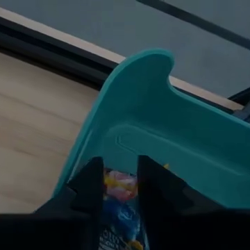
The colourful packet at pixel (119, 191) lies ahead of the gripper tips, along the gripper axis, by 0.037 meters.
